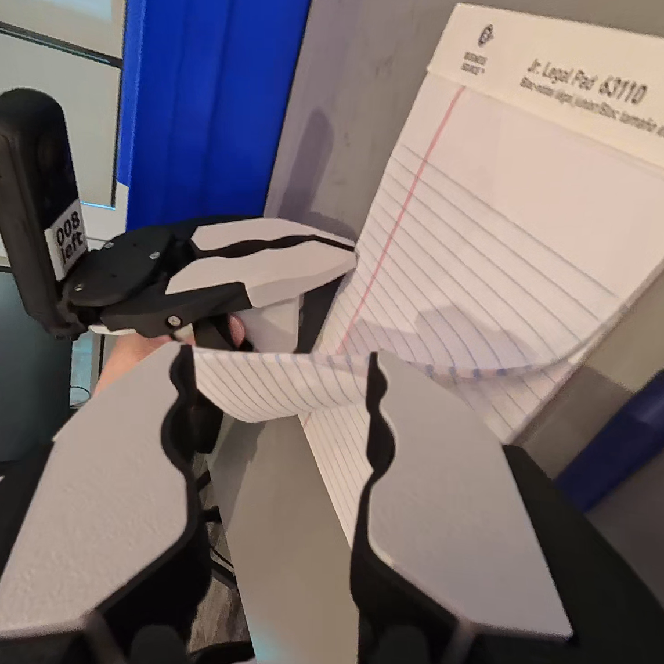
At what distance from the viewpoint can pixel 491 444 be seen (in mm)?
93

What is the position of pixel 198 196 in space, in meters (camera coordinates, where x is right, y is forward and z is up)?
(-0.101, 0.348, 0.095)

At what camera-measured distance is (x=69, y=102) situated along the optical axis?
8.034 ft

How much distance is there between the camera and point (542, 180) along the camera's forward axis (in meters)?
0.15

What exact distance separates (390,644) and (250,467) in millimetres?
316

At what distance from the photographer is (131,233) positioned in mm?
271

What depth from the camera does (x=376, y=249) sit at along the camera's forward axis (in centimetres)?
22.8

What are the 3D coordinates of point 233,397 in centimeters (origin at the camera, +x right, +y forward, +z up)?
(-4.2, 18.8, -2.9)

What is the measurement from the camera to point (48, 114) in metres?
0.21

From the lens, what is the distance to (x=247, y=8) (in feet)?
1.03

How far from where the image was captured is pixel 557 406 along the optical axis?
13.9cm

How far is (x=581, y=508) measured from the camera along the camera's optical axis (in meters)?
0.12

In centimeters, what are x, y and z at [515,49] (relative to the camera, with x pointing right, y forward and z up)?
(5.7, 17.1, 8.8)
